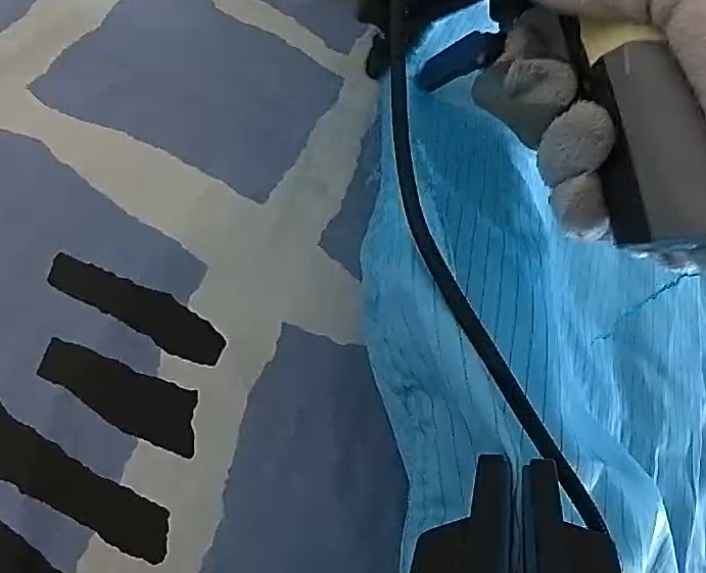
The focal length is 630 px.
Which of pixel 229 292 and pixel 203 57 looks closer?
pixel 229 292

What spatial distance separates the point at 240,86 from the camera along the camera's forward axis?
27.9 centimetres

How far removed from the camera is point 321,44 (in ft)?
1.057

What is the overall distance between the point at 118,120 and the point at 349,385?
0.141m

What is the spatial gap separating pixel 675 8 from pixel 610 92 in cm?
3.1

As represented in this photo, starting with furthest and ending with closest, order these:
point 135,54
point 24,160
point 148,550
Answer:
1. point 135,54
2. point 24,160
3. point 148,550

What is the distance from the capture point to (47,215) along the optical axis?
0.665 feet

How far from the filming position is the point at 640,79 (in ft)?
0.503

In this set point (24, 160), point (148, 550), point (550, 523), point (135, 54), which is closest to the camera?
point (550, 523)

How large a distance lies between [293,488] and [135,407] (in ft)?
0.181

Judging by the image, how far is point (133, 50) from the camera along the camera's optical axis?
10.28 inches

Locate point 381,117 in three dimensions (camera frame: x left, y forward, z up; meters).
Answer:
(-0.012, 0.306, 0.084)

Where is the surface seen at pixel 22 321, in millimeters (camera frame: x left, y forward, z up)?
(106, 180, -9)

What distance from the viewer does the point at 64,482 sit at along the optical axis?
16.0 centimetres

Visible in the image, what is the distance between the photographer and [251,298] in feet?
0.725

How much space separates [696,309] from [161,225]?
273 millimetres

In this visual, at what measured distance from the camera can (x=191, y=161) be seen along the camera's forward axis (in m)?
0.243

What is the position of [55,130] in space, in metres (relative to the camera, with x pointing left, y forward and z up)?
(0.119, 0.222, 0.060)

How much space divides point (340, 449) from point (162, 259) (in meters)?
0.089

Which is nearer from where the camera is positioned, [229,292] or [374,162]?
[229,292]

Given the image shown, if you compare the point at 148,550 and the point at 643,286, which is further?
the point at 643,286

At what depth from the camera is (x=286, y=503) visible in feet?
0.608

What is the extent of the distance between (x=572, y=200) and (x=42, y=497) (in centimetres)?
17.7
